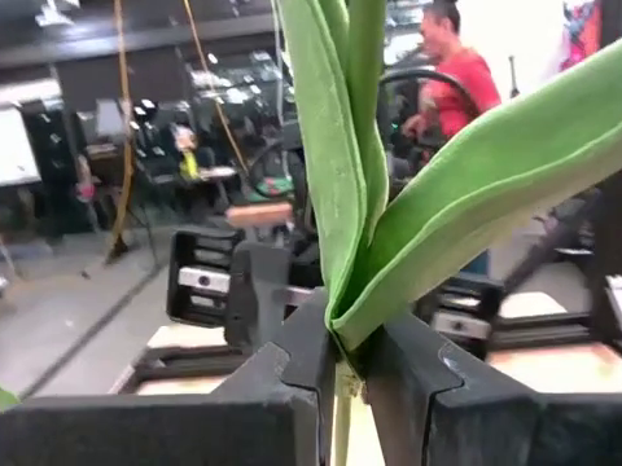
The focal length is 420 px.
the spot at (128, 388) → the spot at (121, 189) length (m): 4.04
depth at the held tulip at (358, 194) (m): 0.09
